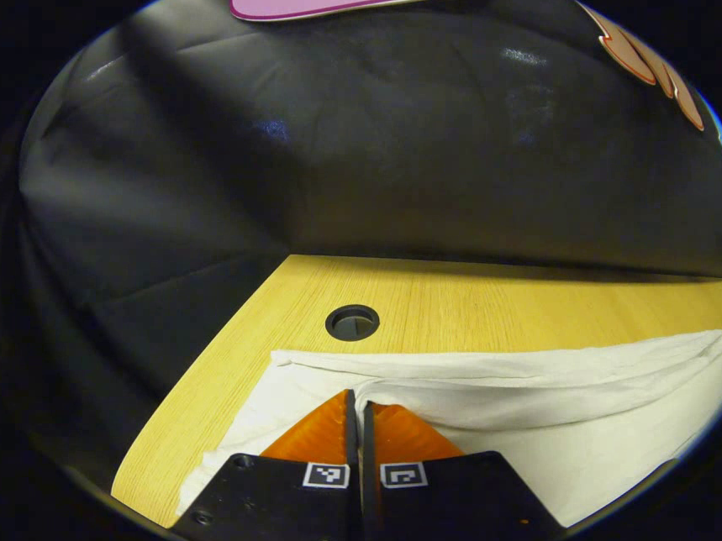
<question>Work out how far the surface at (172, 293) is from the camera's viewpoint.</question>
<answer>Estimated at 320 mm.</answer>
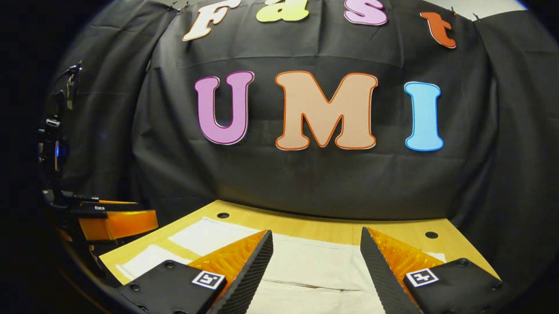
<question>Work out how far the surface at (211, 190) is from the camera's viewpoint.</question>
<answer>Estimated at 807 mm.</answer>
